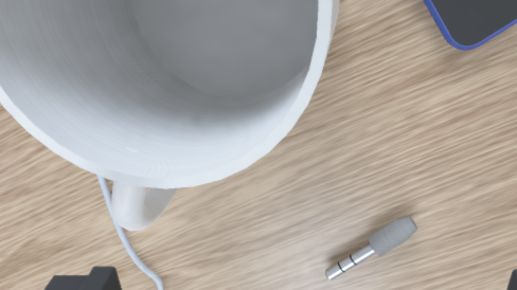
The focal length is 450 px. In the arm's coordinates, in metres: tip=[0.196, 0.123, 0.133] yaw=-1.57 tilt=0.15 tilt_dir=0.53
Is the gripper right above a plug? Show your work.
Plug: at (376, 246)
Spot straight below the gripper: (330, 138)
Offset right in the picture ~ 0.024 m
Offset up in the picture ~ -0.051 m
Picture right, in the arm's axes = (cos(yaw), sin(yaw)) = (cos(-1.57), sin(-1.57)) = (0.001, -1.000)
Picture up, in the arm's axes = (-sin(yaw), cos(yaw)) = (1.000, 0.001)
Move = offset right * picture right + offset up * picture up = 0.024 * (0.001, -1.000) + (-0.051) * (1.000, 0.001) = (-0.051, -0.024) m
New position = tip + move = (0.196, 0.123) + (-0.051, -0.024) = (0.145, 0.099) m
Length of the move = sqrt((-0.051)**2 + (-0.024)**2) = 0.056 m
Lined up (within 0.02 m)? 0.056 >= 0.02, so no
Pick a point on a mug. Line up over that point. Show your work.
Mug: at (152, 43)
Spot straight below the gripper: (330, 138)
Offset right in the picture ~ -0.078 m
Offset up in the picture ~ 0.043 m
Picture right, in the arm's axes = (cos(yaw), sin(yaw)) = (cos(-1.57), sin(-1.57)) = (0.001, -1.000)
Picture up, in the arm's axes = (-sin(yaw), cos(yaw)) = (1.000, 0.001)
Move = offset right * picture right + offset up * picture up = -0.078 * (0.001, -1.000) + 0.043 * (1.000, 0.001) = (0.043, 0.078) m
New position = tip + move = (0.196, 0.123) + (0.043, 0.078) = (0.239, 0.201) m
Length of the move = sqrt(0.043**2 + 0.078**2) = 0.089 m
Lined up before the move (within 0.02 m)? 0.089 >= 0.02, so no
